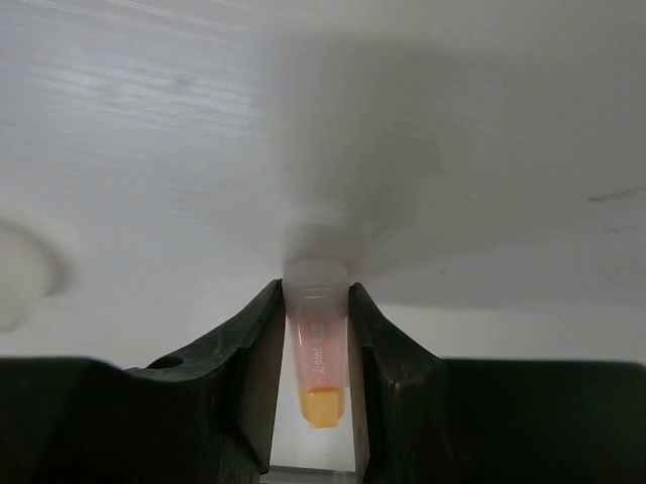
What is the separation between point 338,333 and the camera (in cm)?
15.0

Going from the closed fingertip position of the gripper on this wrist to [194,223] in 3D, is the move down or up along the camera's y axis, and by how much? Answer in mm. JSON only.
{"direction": "up", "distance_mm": 25}

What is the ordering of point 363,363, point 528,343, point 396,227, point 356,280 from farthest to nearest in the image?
point 528,343 > point 356,280 > point 396,227 > point 363,363

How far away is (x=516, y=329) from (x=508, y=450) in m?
0.171

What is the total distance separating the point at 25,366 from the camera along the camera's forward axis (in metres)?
0.034

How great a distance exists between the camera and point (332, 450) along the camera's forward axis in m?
0.325

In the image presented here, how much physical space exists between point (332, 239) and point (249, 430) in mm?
77

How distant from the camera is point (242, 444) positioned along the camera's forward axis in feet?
0.255

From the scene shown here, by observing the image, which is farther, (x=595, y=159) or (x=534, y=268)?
(x=534, y=268)

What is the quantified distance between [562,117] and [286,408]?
0.234 metres

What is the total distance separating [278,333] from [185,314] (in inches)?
3.20

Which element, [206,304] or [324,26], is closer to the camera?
[324,26]

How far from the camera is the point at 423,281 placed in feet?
0.527

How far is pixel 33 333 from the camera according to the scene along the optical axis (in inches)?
8.20

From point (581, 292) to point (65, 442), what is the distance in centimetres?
17.9

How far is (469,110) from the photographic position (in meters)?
0.107

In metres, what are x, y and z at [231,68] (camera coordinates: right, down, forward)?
(-0.026, -0.045, 0.102)

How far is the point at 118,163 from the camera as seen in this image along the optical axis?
0.414 ft

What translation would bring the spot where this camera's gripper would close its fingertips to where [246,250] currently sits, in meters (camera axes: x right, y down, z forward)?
(-0.027, -0.015, 0.003)

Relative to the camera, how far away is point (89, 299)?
183mm

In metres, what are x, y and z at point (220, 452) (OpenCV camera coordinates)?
(-0.019, 0.036, 0.067)

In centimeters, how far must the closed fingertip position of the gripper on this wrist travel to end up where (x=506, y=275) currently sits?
7.5

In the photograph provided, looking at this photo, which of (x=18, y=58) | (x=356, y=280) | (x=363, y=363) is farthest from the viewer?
(x=356, y=280)

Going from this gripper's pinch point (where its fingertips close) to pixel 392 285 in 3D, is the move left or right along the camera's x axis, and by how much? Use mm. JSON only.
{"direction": "right", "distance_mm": 31}

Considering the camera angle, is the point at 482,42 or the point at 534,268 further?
the point at 534,268

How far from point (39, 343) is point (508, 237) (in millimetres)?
244

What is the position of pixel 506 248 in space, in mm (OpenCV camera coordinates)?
(64, 3, 145)
